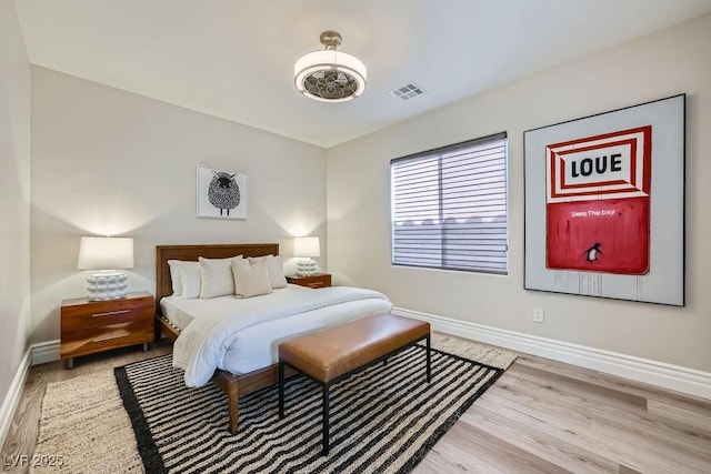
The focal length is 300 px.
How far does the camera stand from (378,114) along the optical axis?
3746 mm

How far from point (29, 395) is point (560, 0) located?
4.58m

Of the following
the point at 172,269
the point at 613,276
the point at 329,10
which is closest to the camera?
the point at 329,10

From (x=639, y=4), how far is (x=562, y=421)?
9.19 feet

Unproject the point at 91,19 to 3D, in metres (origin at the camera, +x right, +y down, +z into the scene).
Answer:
(-1.90, -1.57, 2.16)

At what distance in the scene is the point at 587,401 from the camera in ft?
6.90

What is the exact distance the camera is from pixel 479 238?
10.9 feet

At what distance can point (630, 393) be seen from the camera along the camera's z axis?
7.20 ft

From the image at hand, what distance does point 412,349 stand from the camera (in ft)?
10.0

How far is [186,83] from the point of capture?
3012 mm

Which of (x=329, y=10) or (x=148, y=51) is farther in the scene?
(x=148, y=51)

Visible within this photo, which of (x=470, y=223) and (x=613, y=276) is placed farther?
(x=470, y=223)

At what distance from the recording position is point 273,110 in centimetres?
362

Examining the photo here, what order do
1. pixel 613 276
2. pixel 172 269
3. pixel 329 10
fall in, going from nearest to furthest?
pixel 329 10 → pixel 613 276 → pixel 172 269

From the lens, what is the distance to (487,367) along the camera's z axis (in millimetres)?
2633

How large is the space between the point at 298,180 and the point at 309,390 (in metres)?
3.26

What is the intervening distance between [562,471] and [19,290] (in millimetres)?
3709

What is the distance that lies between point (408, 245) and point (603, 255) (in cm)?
204

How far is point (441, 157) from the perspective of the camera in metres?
3.66

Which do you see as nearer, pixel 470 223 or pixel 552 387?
pixel 552 387

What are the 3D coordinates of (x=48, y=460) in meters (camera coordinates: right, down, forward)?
(-1.58, 1.15, 1.54)

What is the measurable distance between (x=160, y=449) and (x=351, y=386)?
1.23 m

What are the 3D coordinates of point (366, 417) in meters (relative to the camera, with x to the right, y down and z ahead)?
(0.07, 1.16, 1.92)
